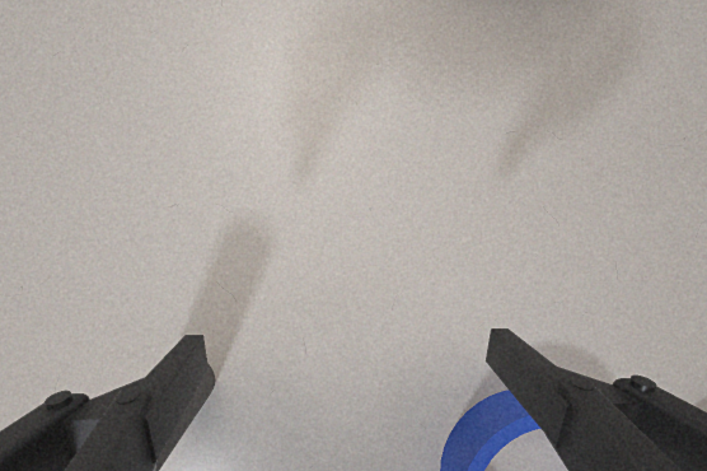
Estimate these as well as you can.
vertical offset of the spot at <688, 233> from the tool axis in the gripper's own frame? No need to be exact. up: 20 mm
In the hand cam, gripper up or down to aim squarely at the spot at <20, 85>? up
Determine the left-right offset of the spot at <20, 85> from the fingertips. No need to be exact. left: 151 mm
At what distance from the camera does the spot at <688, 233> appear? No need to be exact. 180 mm
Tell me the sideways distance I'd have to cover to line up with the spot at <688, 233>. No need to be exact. right: 198 mm
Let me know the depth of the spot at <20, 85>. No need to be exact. 151 mm
